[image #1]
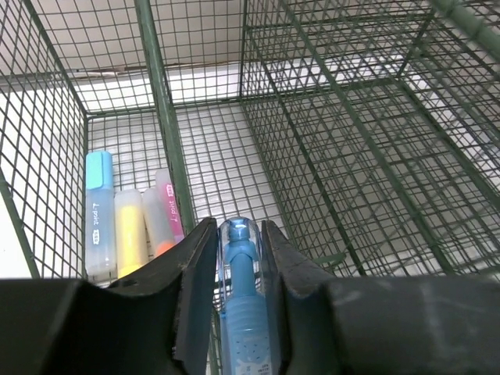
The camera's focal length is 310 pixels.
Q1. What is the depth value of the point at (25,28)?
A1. It's about 229 mm away.

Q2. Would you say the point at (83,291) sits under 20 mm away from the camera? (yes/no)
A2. No

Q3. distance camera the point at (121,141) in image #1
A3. That's 320 mm.

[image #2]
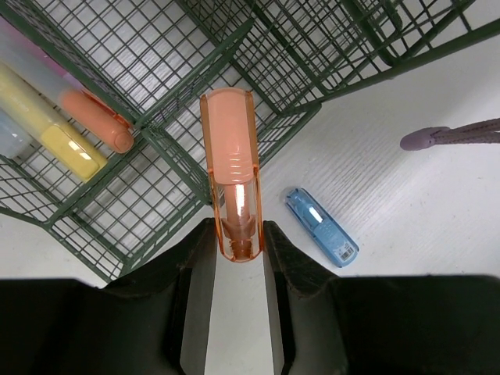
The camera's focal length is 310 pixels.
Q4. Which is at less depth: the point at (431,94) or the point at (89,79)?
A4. It looks like the point at (89,79) is nearer.

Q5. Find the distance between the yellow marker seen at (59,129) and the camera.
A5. I'd say 207 mm.

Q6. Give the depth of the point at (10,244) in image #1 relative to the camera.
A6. Its depth is about 256 mm.

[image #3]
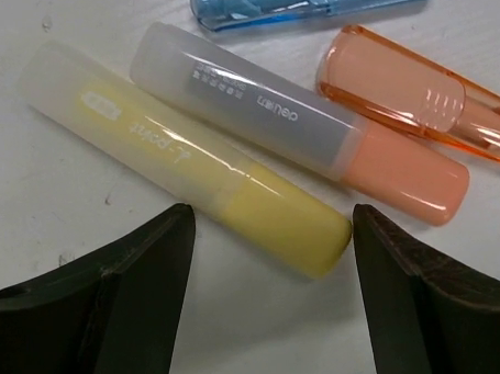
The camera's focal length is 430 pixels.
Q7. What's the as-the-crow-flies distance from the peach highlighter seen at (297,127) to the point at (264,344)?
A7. Close to 81 mm.

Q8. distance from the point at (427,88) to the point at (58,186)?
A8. ~130 mm

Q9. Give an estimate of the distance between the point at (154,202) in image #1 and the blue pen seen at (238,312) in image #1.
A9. It comes to 147 mm.

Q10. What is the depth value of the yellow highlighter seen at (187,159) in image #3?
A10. Looks like 141 mm.

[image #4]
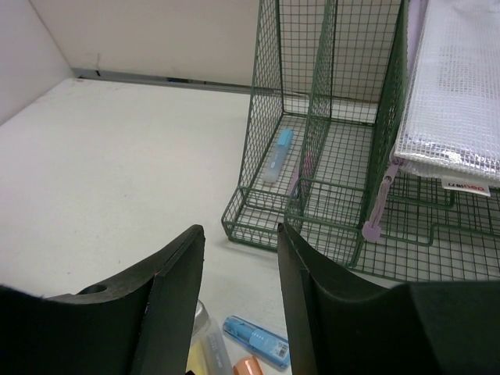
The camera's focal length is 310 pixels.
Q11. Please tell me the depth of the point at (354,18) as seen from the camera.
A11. The camera is 529 mm from the point at (354,18).

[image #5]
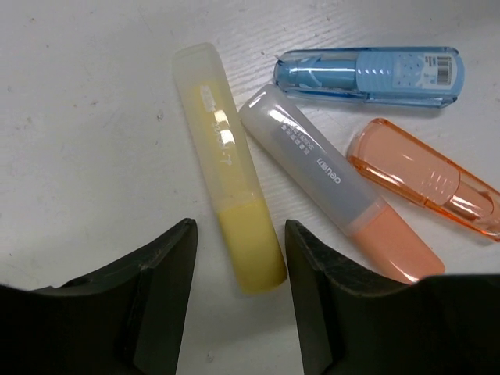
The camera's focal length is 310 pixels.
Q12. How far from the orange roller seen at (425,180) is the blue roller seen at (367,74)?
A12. The distance is about 54 mm.

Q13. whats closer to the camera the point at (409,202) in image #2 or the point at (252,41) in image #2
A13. The point at (252,41) in image #2 is in front.

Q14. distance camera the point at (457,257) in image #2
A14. It's roughly 310 mm from the lens.

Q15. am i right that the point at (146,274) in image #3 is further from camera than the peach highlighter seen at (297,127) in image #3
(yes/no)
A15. No

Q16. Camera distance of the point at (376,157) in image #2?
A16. The camera is 279 mm from the point at (376,157) in image #2.

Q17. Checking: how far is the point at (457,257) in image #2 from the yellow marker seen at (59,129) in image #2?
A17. Approximately 375 mm.

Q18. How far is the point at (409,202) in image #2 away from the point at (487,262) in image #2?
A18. I'd say 119 mm.

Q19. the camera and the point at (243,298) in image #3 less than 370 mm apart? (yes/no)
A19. Yes

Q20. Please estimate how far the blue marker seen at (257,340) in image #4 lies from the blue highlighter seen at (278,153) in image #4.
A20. I'd say 293 mm.

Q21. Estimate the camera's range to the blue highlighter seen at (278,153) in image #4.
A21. Depth: 517 mm.

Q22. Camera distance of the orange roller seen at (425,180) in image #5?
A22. Estimated at 137 mm.

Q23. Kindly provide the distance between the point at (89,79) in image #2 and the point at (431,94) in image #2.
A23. Roughly 284 mm.

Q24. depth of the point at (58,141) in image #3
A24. It's about 153 mm away.

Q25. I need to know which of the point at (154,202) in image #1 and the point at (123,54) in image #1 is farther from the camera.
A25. I think the point at (123,54) in image #1.

